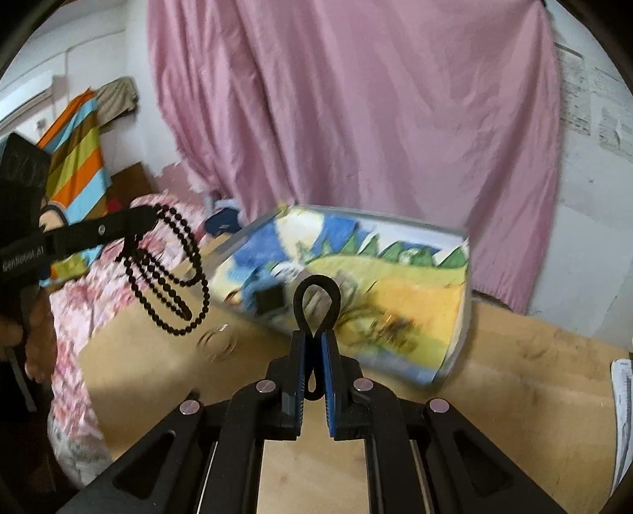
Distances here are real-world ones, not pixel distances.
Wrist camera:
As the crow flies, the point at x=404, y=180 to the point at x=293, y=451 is 30.6 in.
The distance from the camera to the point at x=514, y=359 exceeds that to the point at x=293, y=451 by 1.0 in.
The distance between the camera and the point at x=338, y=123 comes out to 30.2 in.
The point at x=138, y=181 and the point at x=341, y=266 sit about 101.9 in from each other.
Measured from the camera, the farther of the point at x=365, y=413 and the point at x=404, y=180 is the point at x=404, y=180.
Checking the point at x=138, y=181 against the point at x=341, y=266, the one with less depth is the point at x=341, y=266.
